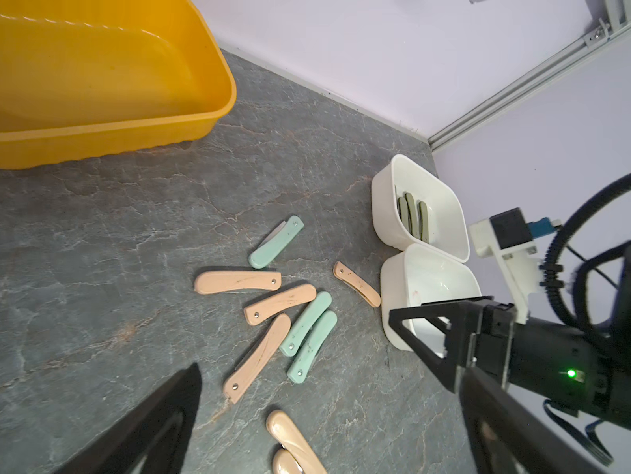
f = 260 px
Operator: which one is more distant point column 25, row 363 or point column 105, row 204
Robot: point column 105, row 204
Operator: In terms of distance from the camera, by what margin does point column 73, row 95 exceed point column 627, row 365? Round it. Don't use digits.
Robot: eleven centimetres
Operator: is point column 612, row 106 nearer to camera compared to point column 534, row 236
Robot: no
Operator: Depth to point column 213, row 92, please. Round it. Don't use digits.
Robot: thirty-three centimetres
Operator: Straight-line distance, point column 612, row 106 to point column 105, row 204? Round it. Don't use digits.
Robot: eighty-seven centimetres
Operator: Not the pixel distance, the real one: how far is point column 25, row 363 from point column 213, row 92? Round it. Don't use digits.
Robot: thirty centimetres
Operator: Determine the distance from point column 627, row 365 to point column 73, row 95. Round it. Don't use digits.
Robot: forty-eight centimetres
